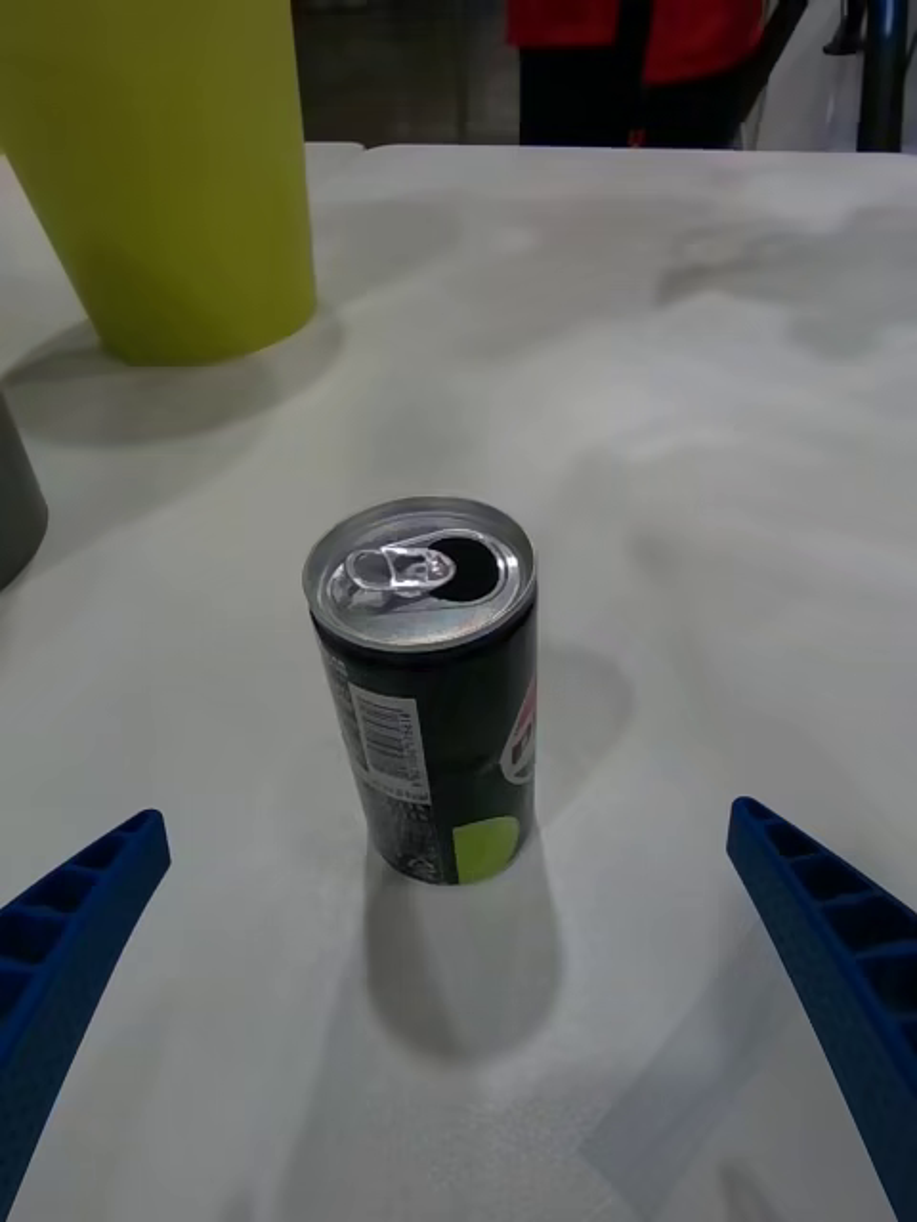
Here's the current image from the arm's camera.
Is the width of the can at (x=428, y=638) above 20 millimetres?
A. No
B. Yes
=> B
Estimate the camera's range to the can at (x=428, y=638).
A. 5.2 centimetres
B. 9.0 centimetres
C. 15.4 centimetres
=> C
